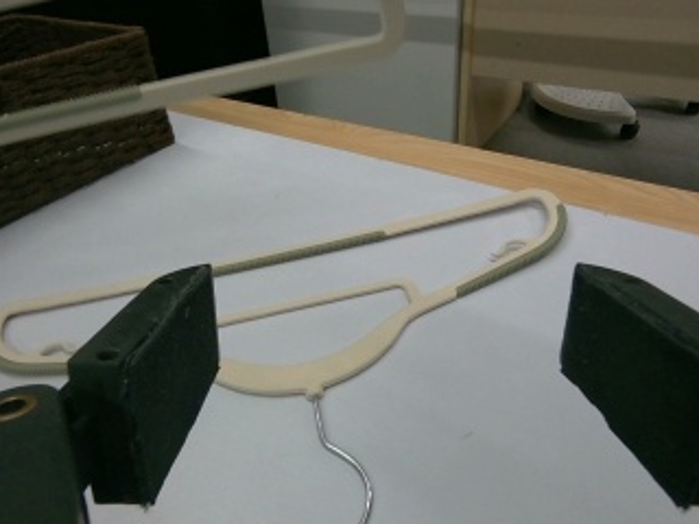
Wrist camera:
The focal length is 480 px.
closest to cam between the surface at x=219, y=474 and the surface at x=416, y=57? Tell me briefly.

I'd say the surface at x=219, y=474.

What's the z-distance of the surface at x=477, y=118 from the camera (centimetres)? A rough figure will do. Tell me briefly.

Approximately 159 centimetres.

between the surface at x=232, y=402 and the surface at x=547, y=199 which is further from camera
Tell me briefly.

The surface at x=547, y=199.

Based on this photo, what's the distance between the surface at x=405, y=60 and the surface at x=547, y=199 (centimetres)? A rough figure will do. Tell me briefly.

127 centimetres

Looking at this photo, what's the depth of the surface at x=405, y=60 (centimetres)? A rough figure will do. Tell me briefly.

148 centimetres.

